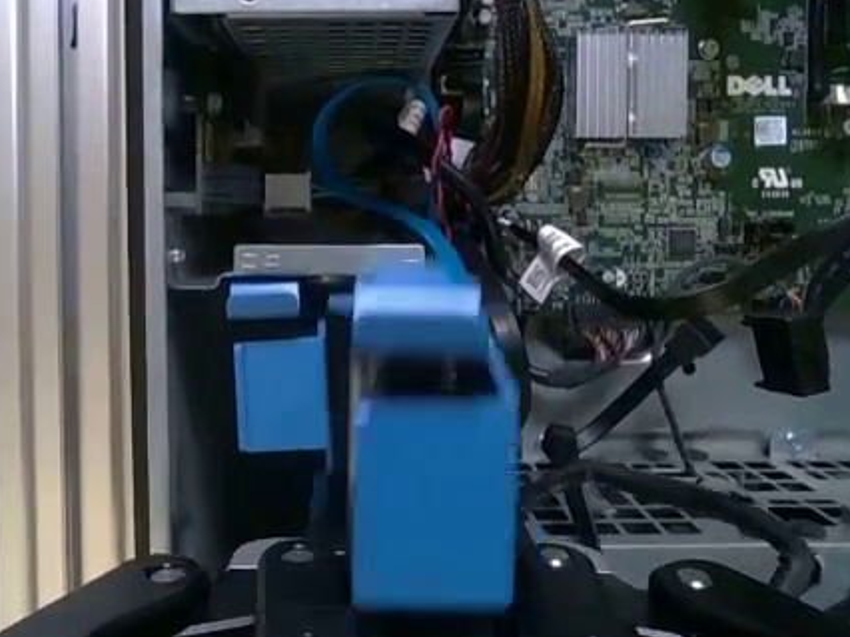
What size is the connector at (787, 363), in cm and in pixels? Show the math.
Physical size ≈ 1.4 cm
Edges: (787, 314), (787, 394)
Size in pixels = 394 - 314 = 80 px
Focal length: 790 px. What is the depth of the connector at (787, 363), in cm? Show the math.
Depth = focal length · physical size / size in pixels = 790 · 1.4 / 80 = 13.8 cm
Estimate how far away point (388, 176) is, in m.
0.256
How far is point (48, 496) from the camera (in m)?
0.340
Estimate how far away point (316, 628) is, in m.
0.093
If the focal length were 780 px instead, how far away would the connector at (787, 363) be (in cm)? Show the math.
Depth = focal length · physical size / size in pixels = 780 · 1.4 / 80 = 13.7 cm
